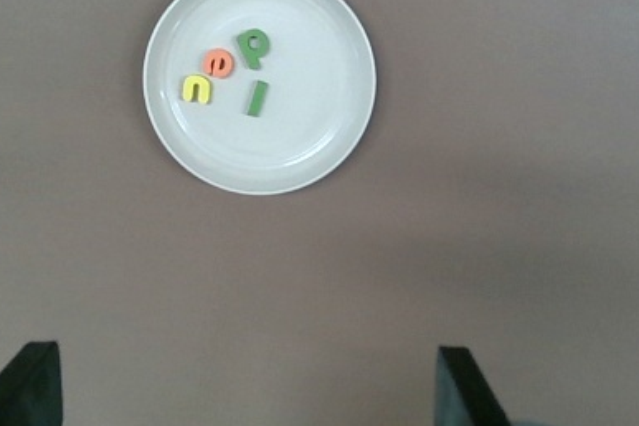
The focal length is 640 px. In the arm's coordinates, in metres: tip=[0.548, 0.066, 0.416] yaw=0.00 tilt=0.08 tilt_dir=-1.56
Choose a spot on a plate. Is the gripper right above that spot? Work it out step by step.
Plate: pixel (265, 129)
Where the gripper would land: (279, 103)
Gap right in the image ≈ -0.013 m
Gap up in the image ≈ -0.023 m
Image right, in the arm's axes = (cos(yaw), sin(yaw)) = (cos(0.00), sin(0.00)) = (1.000, 0.000)
Image up, in the arm's axes = (-sin(yaw), cos(yaw)) = (0.000, 1.000)
Move = gap right × image right + gap up × image up = -0.013 × (1.000, 0.000) + (-0.023) × (0.000, 1.000) = (-0.013, -0.023) m
Target = tip + move = (0.548, 0.066) + (-0.013, -0.023) = (0.535, 0.043) m
Distance to move = √((-0.013)² + (-0.023)²) = 0.026 m
Lined up (within 0.02 m)? 0.026 ≥ 0.02, so no
